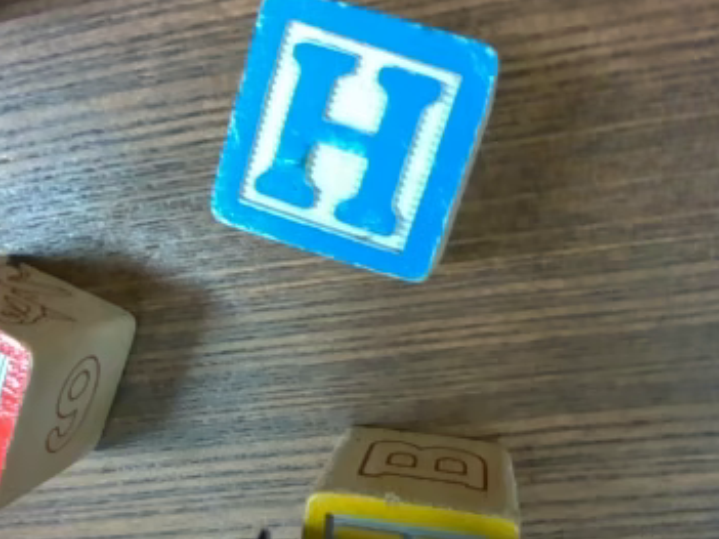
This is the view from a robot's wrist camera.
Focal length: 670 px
> is the yellow-faced cube located at [410, 517] down or up from the blue cube located at [365, 97] in the photo? one word answer
Down.
> Hey, can you tell me if the blue cube located at [365, 97] is narrower than 1 centimeter?
No.
